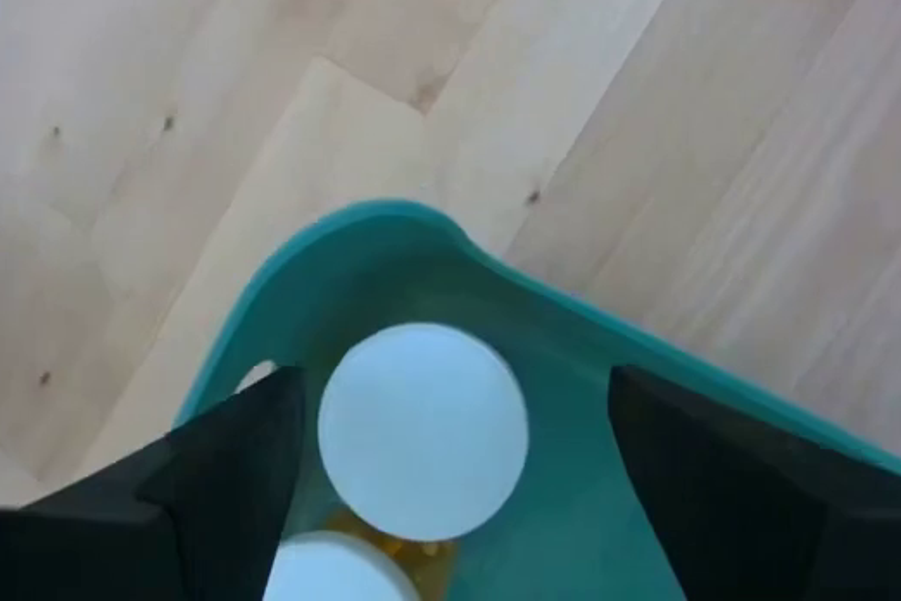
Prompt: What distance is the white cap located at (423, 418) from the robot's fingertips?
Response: ~1.0 cm

